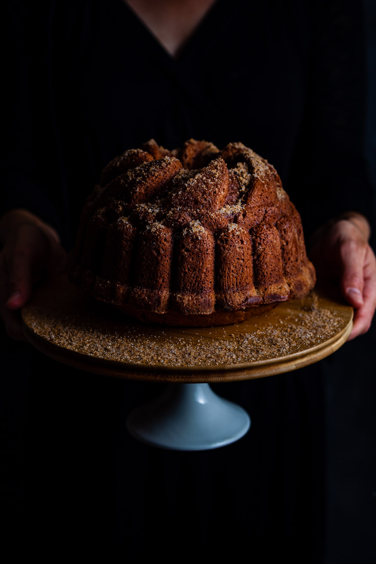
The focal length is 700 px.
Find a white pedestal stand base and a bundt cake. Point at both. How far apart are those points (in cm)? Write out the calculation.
White pedestal stand base: at (189, 420), depth ≈ 69.7 cm
Bundt cake: at (191, 235), depth ≈ 61.4 cm
Difference in the image plane ≈ 17.9 cm
Depth difference = 69.7 - 61.4 = 8.3 cm
Straight-line distance = √(difference in the image plane² + depth difference²) = √(17.9² + 8.3²) = 19.7 cm
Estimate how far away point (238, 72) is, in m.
0.857
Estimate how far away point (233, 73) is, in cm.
85.6
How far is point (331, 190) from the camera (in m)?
0.905
